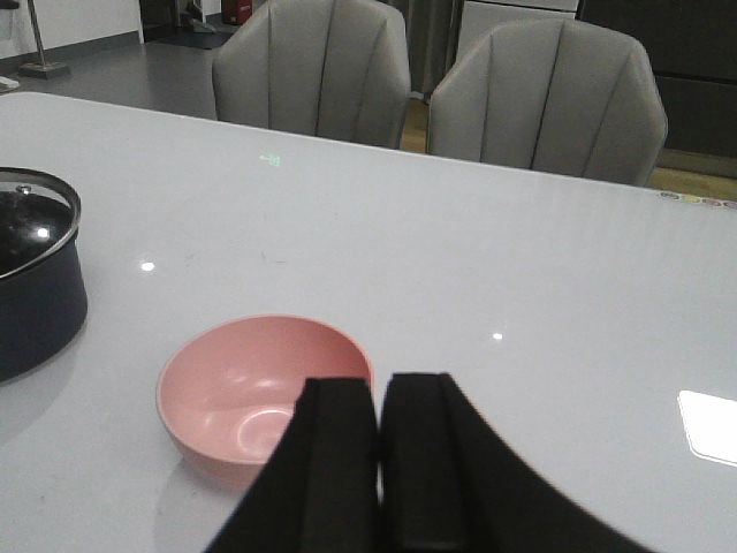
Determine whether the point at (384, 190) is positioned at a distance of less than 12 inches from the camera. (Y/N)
N
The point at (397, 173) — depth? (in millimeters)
841 millimeters
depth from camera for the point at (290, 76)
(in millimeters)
1429 millimeters
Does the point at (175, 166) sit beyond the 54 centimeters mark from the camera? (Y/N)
Y
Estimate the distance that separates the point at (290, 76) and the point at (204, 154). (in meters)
0.66 meters
